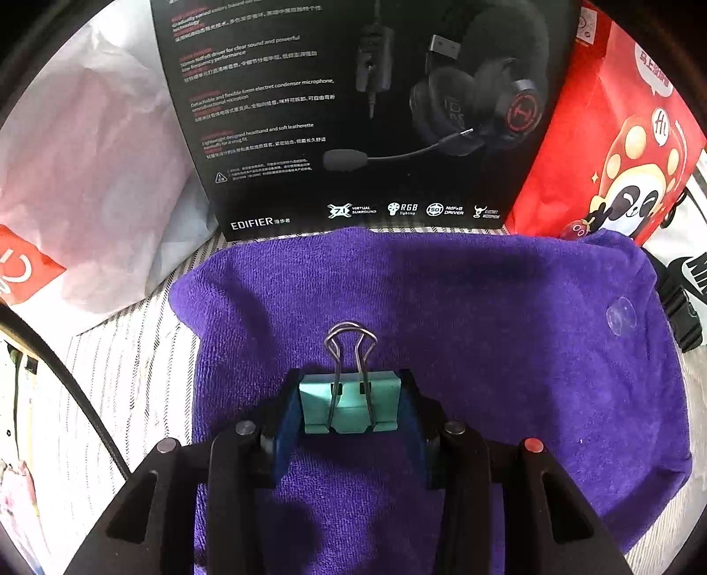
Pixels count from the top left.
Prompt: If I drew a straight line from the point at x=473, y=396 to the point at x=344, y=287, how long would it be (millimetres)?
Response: 85 millimeters

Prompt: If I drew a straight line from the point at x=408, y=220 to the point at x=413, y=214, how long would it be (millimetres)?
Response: 6 millimeters

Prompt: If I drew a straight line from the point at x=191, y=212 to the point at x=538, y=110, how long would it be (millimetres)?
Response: 222 millimeters

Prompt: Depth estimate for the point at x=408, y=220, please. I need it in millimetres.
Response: 173 millimeters

